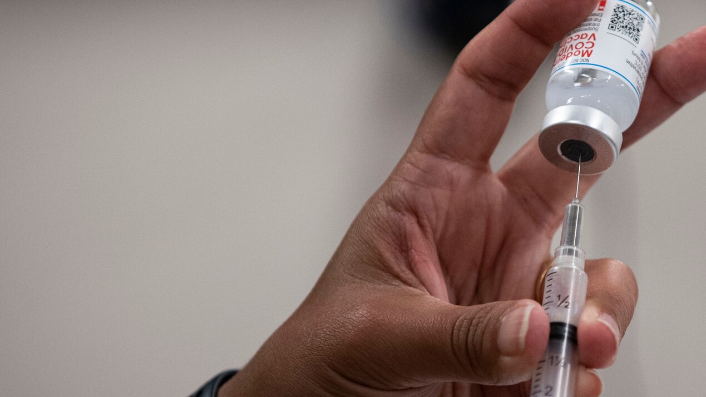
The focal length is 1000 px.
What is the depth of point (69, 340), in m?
0.389
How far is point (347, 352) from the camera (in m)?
0.249
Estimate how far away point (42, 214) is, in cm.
38.9
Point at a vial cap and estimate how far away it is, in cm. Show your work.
Position in the image: (579, 138)
Edges: (539, 130), (620, 147)
Apparent span = √((620 - 539)² + (147 - 130)²) = 83 px
Actual span ≈ 2.0 cm
Depth = focal length · actual span / apparent span = 1000 · 2.0 / 83 = 24.1 cm
